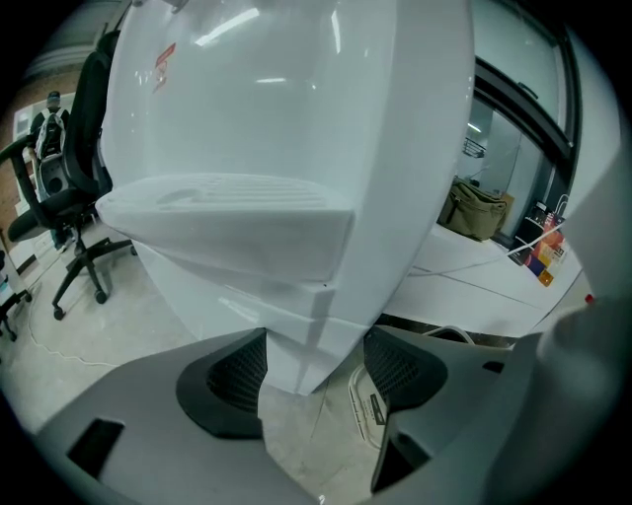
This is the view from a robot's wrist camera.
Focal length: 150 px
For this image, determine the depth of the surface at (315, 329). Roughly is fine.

~0.08 meters.

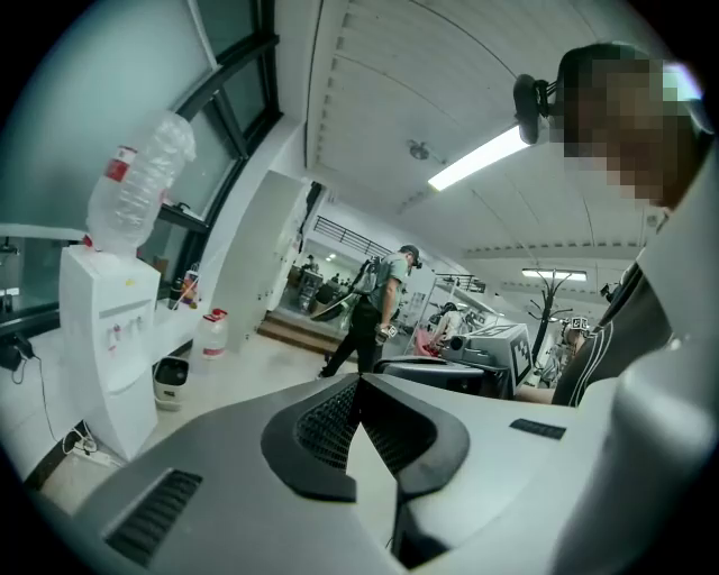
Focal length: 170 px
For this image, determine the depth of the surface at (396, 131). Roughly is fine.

~1.56 meters.

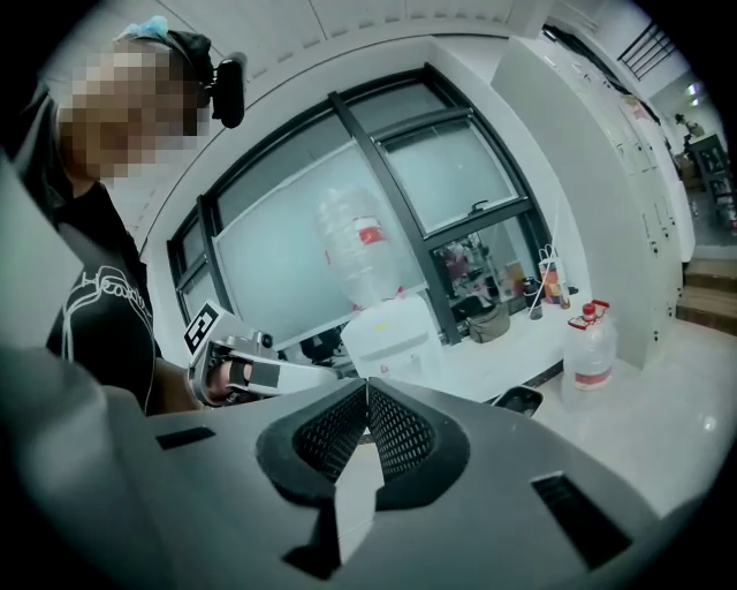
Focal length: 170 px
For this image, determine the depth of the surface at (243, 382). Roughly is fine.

~0.11 meters.

